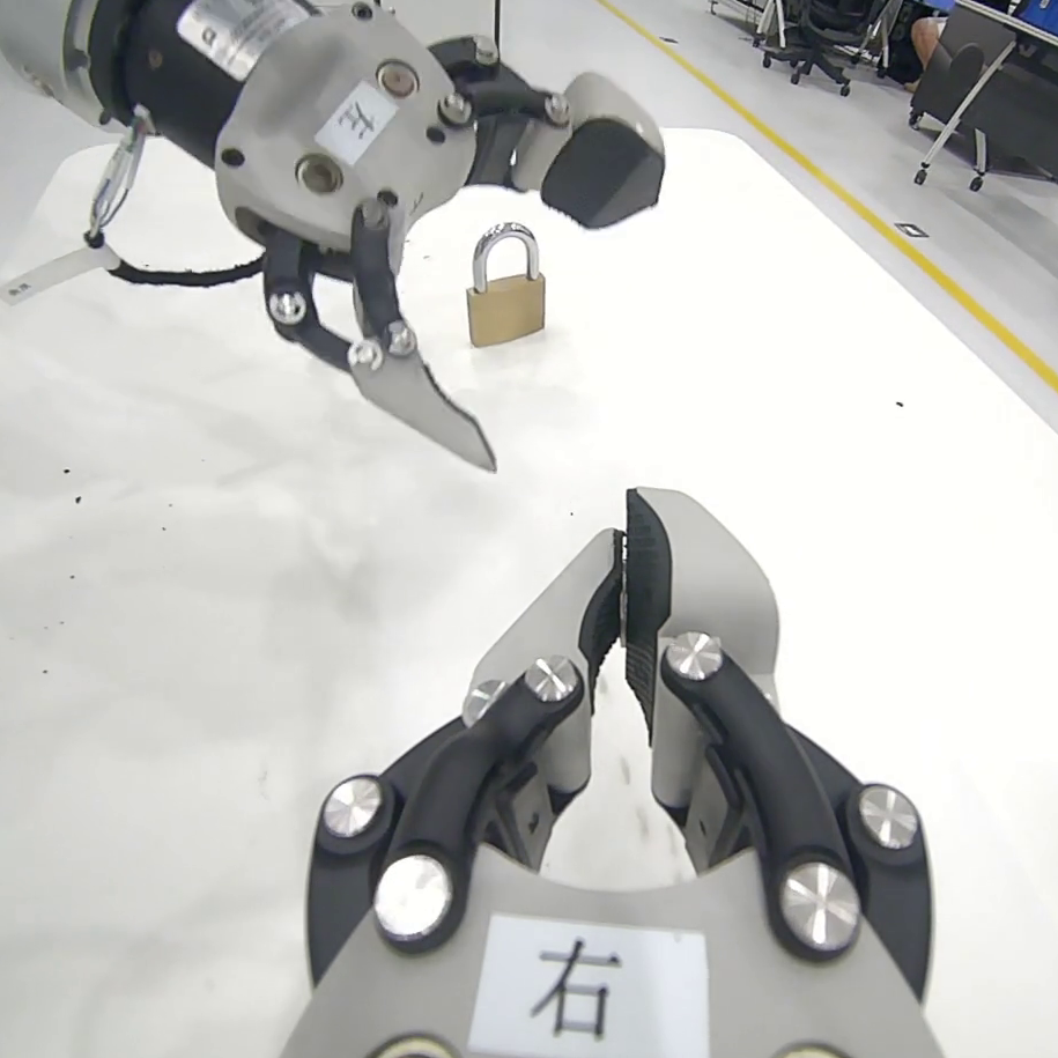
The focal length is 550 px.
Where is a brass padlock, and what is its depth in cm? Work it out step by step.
Position in the image: (507, 295)
Endpoints: (505, 221), (505, 342)
Size in the image = 342 - 221 = 121 px
True size ≈ 6.2 cm
Depth = focal length × true size / size in the image = 550 × 6.2 / 121 = 28.2 cm
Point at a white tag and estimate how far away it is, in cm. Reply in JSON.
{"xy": [46, 279], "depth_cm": 30.0}
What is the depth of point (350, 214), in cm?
15.4
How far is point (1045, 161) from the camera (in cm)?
238.4
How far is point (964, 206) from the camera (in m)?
2.584
